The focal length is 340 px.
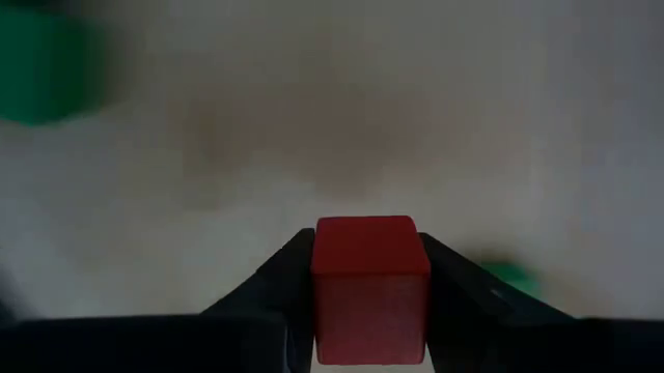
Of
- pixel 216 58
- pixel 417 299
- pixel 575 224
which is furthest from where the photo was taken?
pixel 575 224

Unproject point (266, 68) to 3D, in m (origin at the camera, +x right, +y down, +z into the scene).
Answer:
(-0.025, -0.043, 0.122)

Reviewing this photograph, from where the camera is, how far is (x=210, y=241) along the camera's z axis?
0.481 feet

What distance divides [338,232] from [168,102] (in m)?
0.08

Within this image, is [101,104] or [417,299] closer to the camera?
[417,299]

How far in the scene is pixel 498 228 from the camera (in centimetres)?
15.7

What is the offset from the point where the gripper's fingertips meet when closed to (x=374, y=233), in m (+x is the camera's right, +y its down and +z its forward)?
(0.000, -0.006, -0.019)

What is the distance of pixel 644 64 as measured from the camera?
0.437 feet

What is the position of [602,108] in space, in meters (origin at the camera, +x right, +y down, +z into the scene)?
(0.112, -0.033, 0.139)

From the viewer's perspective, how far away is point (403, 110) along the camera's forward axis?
0.433ft

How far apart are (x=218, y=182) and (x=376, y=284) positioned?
87mm

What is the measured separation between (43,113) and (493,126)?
0.507ft

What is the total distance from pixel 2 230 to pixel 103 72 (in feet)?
0.27

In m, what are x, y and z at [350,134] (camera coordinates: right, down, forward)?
(0.006, -0.021, 0.134)

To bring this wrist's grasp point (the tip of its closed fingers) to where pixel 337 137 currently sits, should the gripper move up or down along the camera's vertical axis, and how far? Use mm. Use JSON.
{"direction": "up", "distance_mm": 39}

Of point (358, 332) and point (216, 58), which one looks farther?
point (216, 58)

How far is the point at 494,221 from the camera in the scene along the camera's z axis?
0.15 meters

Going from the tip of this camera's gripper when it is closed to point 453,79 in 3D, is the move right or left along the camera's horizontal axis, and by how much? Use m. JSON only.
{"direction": "right", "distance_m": 0.036}

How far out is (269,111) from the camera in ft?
0.42

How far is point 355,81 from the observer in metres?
0.13

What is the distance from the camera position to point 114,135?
0.413ft

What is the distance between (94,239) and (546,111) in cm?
19.6

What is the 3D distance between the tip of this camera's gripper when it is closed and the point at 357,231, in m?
0.02

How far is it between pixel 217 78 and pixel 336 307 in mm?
91

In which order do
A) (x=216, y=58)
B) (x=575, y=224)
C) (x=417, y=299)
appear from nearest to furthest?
(x=417, y=299)
(x=216, y=58)
(x=575, y=224)

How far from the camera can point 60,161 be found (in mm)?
128

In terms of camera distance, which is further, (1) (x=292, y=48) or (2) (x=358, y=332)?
(1) (x=292, y=48)
